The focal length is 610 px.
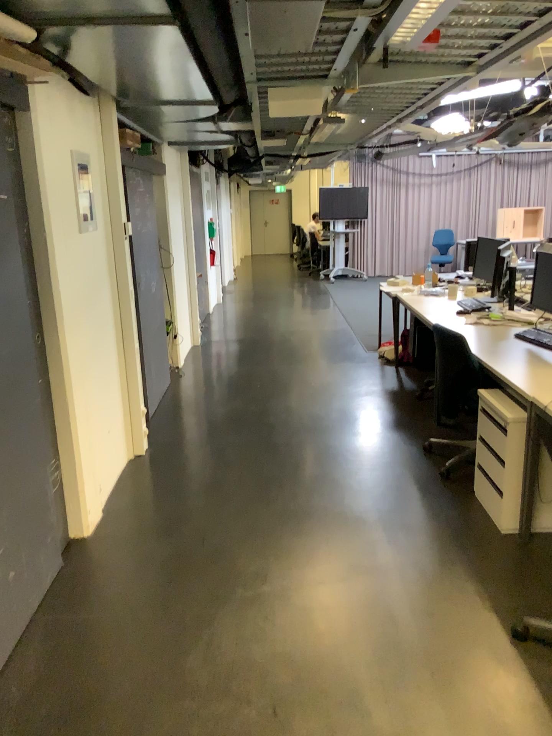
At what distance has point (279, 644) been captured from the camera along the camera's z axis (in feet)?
7.52

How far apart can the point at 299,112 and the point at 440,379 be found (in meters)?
1.75

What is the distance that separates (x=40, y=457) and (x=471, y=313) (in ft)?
10.1

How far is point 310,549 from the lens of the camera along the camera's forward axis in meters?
2.92

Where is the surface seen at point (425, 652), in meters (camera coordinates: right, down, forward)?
(0.55, 1.07, 2.23)

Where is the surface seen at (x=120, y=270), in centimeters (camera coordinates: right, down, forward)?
(-97, -57, 385)

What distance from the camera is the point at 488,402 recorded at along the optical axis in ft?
9.86

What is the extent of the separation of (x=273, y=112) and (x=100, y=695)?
252 centimetres

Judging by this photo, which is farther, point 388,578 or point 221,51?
point 388,578

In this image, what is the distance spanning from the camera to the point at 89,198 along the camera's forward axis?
3.34 metres

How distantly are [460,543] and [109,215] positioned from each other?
2.70 meters

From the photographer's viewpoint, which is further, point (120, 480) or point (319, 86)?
point (120, 480)

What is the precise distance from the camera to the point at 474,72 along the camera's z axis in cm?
258

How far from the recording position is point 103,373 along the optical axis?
3541 millimetres

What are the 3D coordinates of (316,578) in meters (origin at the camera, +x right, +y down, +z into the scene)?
(0.18, 0.96, 2.69)

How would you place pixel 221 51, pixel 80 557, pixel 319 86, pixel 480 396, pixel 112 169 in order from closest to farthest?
pixel 221 51
pixel 319 86
pixel 80 557
pixel 480 396
pixel 112 169

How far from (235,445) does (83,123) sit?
223 cm

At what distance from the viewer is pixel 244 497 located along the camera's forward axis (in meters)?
3.47

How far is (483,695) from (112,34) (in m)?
3.05

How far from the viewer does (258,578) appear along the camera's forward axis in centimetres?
270

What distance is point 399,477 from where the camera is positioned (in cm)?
364

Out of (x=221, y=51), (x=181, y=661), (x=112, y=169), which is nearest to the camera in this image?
(x=181, y=661)

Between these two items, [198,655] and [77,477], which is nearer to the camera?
[198,655]
